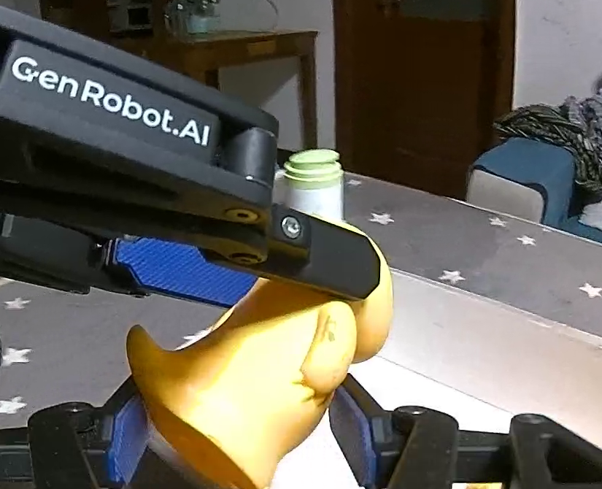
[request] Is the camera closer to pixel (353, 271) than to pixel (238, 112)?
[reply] No.
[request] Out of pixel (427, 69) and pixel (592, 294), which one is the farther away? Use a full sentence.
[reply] Depth comparison of pixel (427, 69) and pixel (592, 294): the farther is pixel (427, 69).
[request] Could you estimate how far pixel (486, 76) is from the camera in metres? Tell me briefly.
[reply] From the lens, pixel (486, 76) is about 2.115 m away.
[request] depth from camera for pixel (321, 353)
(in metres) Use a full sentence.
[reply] The distance from the camera to pixel (321, 353) comes out to 0.126 m.
